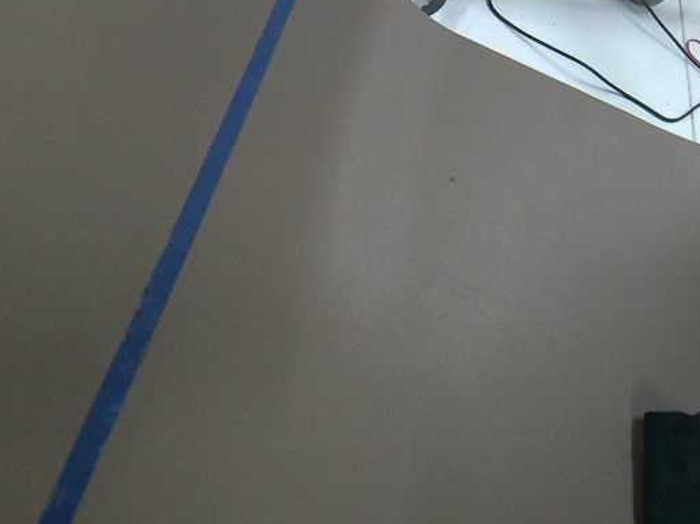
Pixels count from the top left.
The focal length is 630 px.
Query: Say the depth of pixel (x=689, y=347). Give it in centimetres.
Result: 35.3 centimetres
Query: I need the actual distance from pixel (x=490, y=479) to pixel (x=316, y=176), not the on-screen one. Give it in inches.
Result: 6.5 inches
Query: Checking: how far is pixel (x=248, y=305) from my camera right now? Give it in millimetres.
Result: 280 millimetres
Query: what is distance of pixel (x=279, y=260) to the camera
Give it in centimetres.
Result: 29.4 centimetres
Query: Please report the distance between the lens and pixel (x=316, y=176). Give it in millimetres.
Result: 321 millimetres
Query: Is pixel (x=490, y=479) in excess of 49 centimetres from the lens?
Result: no
